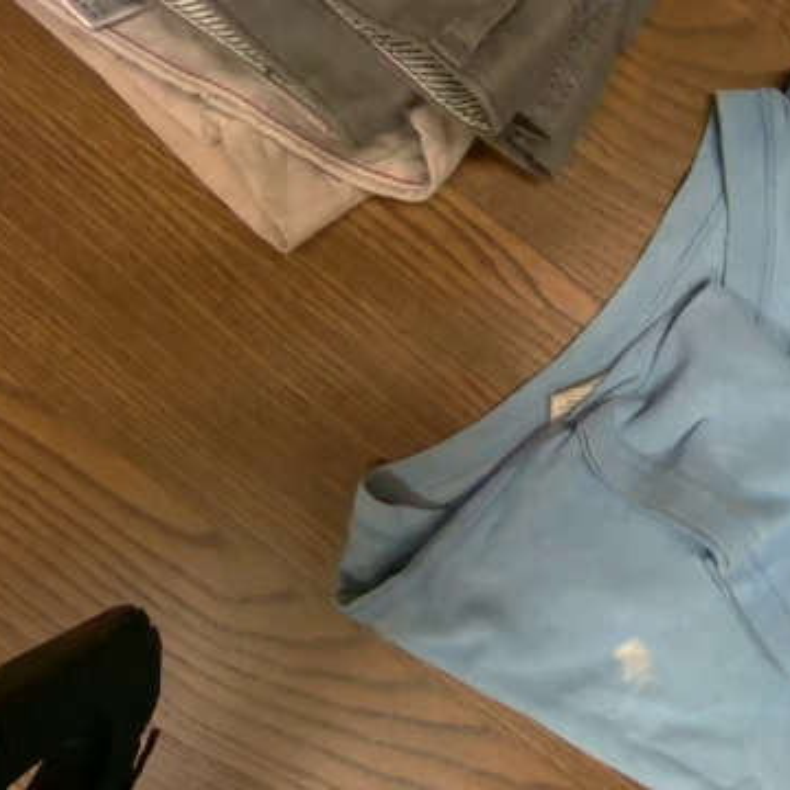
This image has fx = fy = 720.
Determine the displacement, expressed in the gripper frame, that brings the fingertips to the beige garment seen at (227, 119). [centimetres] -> 9.6 centimeters to the left; 5.0 centimeters up; 19.5 centimeters forward
